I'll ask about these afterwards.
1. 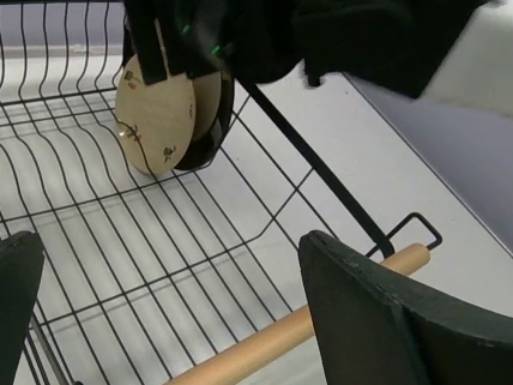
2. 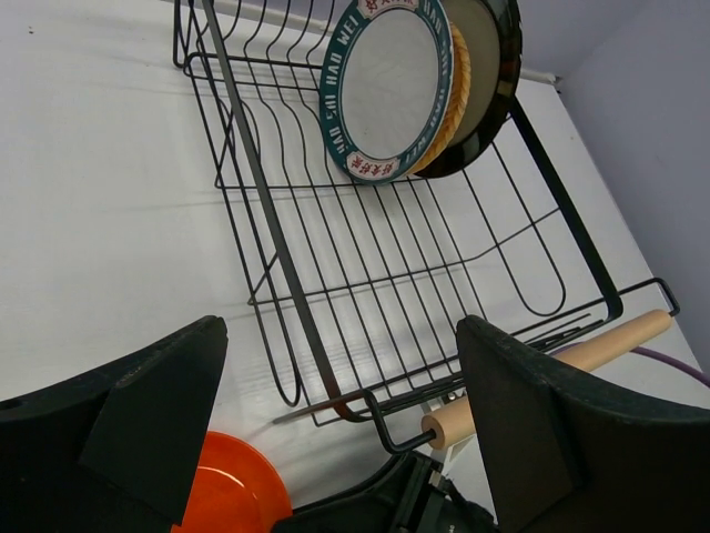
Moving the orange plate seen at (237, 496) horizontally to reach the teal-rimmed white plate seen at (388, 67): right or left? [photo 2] Right
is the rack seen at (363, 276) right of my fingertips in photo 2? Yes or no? Yes
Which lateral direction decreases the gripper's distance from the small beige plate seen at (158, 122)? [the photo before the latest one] Left
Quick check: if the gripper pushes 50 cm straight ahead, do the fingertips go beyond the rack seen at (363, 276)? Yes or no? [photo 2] Yes
